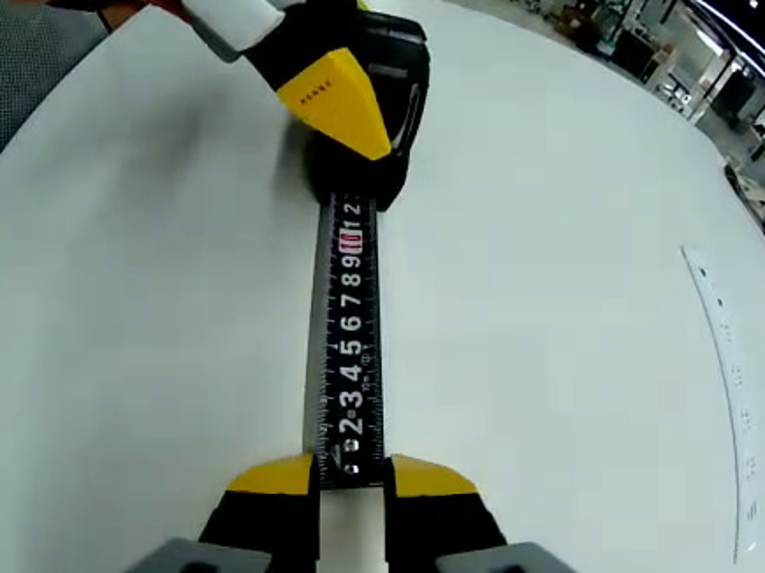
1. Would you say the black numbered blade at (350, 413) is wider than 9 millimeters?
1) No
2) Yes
2) Yes
